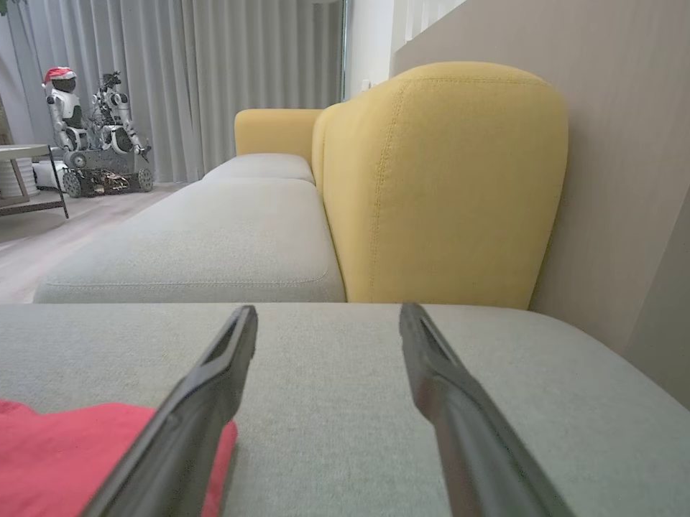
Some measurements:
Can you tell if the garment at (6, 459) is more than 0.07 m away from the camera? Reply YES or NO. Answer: YES
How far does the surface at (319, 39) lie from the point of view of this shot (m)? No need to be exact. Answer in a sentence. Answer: The depth is 3.4 m.
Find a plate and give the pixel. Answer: I don't see a plate.
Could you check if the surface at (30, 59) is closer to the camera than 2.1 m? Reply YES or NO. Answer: NO
